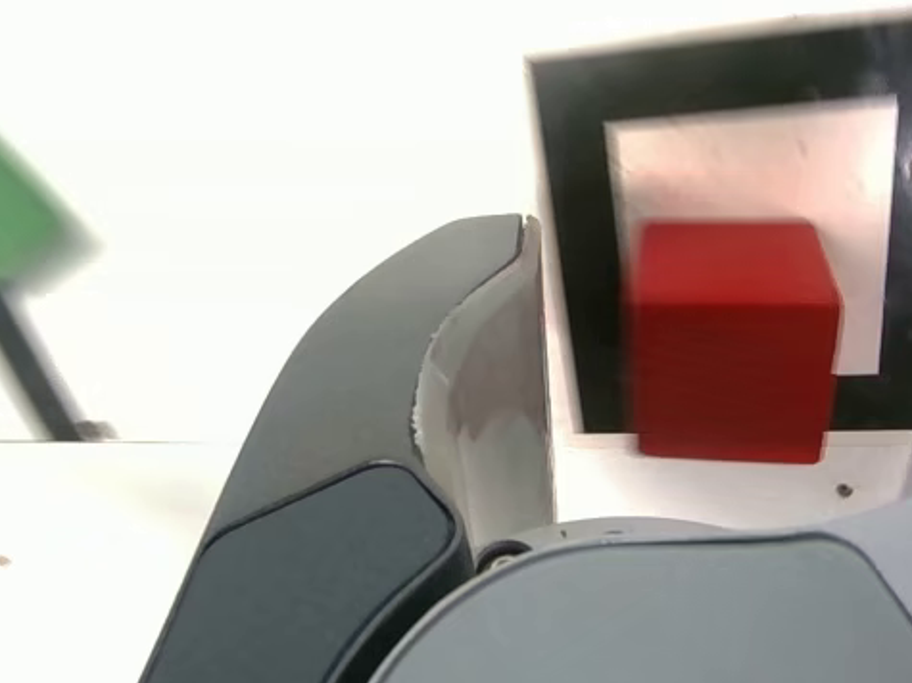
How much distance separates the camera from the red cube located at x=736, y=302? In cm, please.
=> 14.5 cm
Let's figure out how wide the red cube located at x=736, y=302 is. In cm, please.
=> 4.0 cm
